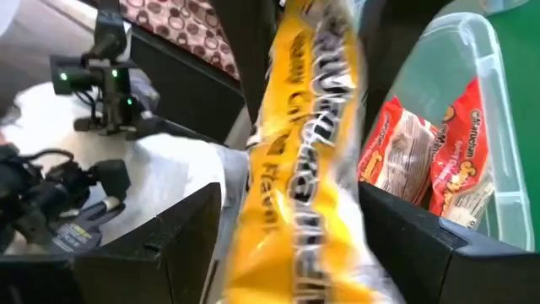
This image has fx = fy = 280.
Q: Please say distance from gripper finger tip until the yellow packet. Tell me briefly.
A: 1.7in, roughly.
